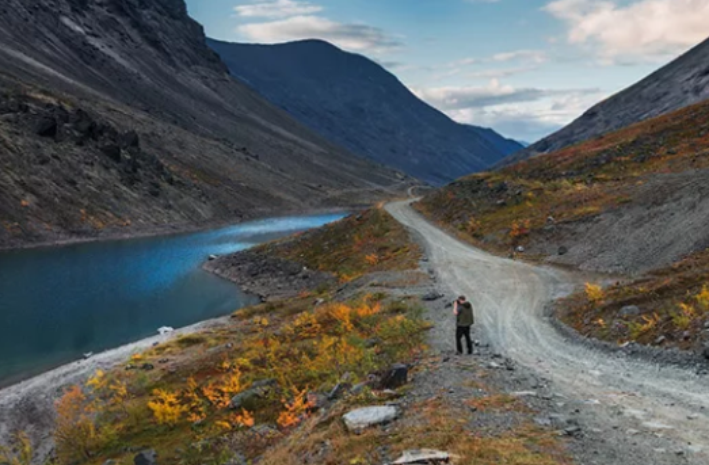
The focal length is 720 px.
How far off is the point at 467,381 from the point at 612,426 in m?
5.50

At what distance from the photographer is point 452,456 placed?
15.9m

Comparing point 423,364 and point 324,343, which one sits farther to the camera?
point 324,343

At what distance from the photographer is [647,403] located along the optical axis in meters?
20.5

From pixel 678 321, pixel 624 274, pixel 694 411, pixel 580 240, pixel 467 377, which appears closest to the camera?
pixel 694 411

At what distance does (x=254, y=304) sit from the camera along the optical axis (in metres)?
68.6

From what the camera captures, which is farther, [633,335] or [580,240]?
[580,240]

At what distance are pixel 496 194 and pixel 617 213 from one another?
24147mm

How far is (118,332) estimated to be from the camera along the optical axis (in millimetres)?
59764

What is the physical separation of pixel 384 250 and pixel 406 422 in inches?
2030

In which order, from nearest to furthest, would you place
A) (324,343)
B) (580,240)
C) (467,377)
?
(467,377) → (324,343) → (580,240)

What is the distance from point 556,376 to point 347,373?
25.5 feet

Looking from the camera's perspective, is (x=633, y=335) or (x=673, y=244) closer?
(x=633, y=335)

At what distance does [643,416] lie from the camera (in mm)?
19135

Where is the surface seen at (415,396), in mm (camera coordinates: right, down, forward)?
(1610, 4505, 21820)

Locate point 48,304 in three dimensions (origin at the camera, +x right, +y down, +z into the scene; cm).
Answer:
(-2999, 685, 6980)

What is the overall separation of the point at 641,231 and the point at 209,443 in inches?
1458

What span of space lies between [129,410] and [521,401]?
67.1ft

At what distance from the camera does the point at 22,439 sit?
32.9m

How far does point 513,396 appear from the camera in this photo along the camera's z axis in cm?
2126

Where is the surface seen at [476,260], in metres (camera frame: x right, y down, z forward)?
(9.01, 1.84, 57.35)

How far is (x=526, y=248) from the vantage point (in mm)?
60592

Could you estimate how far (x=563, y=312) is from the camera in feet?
119
